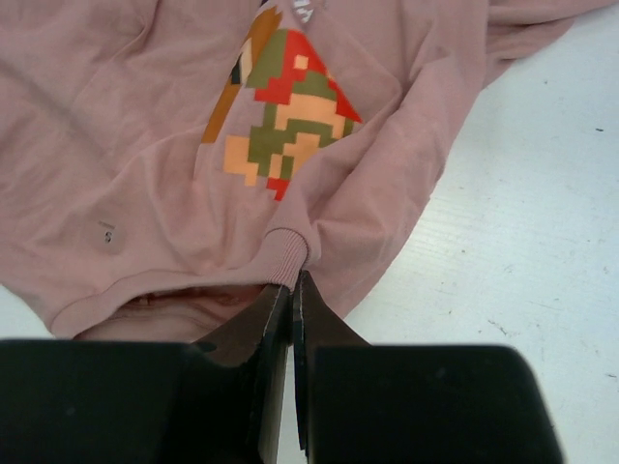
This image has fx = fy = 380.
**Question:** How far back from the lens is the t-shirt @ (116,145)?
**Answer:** 25.8 centimeters.

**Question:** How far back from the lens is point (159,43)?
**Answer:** 27.2 centimeters.

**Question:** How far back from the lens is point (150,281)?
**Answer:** 23.0 centimeters.

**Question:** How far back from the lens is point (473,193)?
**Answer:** 26.9 centimeters.

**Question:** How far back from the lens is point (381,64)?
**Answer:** 25.2 centimeters.

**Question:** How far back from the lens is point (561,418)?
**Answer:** 25.7 centimeters.

